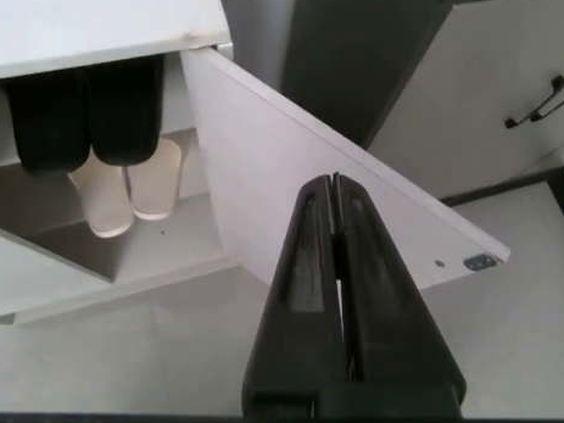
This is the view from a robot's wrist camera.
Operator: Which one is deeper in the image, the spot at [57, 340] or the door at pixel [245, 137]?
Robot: the spot at [57, 340]
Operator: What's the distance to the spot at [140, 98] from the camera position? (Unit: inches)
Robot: 19.5 in
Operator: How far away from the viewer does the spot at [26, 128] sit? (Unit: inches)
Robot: 18.7 in
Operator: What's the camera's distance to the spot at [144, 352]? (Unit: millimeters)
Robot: 992 mm
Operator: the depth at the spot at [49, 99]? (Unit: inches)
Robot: 19.1 in
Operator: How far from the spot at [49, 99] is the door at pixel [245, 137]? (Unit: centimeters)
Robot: 28.5 cm
